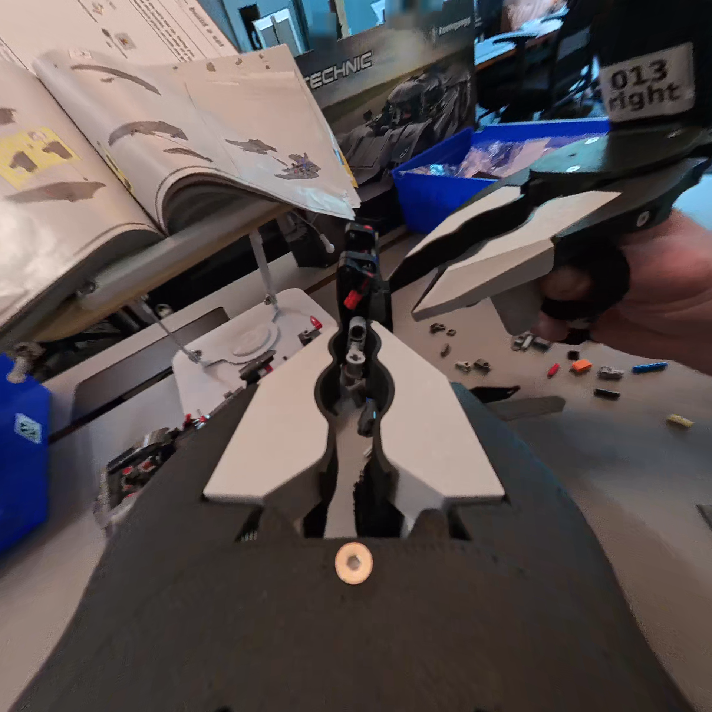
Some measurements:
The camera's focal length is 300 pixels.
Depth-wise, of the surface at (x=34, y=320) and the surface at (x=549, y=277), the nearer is the surface at (x=549, y=277).
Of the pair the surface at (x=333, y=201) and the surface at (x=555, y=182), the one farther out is the surface at (x=333, y=201).
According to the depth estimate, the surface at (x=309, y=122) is 37 centimetres from the camera.
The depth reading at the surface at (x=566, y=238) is 13 centimetres.
